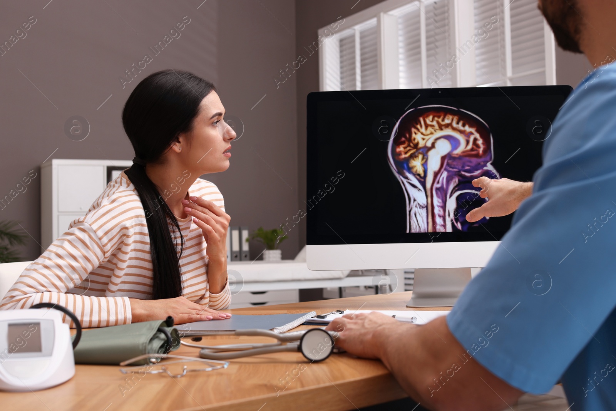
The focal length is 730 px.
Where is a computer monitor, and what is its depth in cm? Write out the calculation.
Pixel: (416, 176)
Edges: (307, 234), (569, 91)
Apparent span = √((569 - 307)² + (234 - 91)²) = 298 px
Real span ≈ 76.9 cm
Depth = focal length × real span / apparent span = 730 × 76.9 / 298 = 188.4 cm
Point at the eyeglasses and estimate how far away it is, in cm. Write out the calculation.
Pixel: (165, 364)
Edges: (121, 364), (228, 363)
Apparent span = √((228 - 121)² + (364 - 363)²) = 107 px
Real span ≈ 17.1 cm
Depth = focal length × real span / apparent span = 730 × 17.1 / 107 = 116.7 cm
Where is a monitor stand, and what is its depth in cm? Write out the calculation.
Pixel: (438, 286)
Edges: (406, 303), (474, 269)
Apparent span = √((474 - 406)² + (303 - 269)²) = 76 px
Real span ≈ 19.4 cm
Depth = focal length × real span / apparent span = 730 × 19.4 / 76 = 186.3 cm
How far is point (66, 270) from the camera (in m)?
1.620
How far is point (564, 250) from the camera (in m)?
0.935
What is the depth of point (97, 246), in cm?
169.1
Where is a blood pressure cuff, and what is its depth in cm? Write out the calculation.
Pixel: (126, 343)
Edges: (74, 351), (178, 335)
Apparent span = √((178 - 74)² + (351 - 335)²) = 105 px
Real span ≈ 17.6 cm
Depth = focal length × real span / apparent span = 730 × 17.6 / 105 = 122.4 cm
